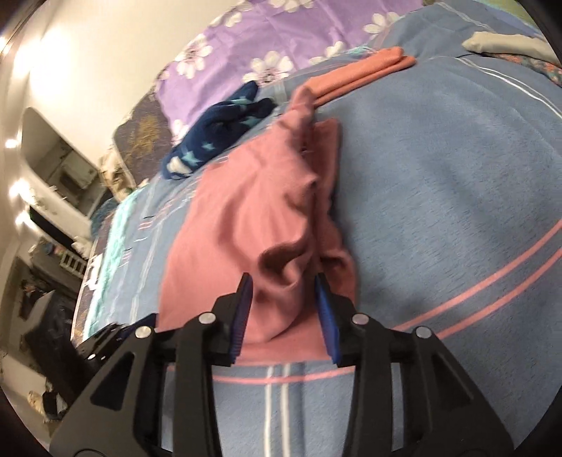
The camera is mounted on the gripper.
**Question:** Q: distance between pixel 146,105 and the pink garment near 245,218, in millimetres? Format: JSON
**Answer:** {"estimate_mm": 1286}

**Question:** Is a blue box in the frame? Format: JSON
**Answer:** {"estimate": false}

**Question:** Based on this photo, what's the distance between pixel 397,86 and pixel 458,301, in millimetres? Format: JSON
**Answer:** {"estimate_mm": 240}

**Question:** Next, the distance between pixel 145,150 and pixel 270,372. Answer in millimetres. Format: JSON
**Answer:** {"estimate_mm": 1362}

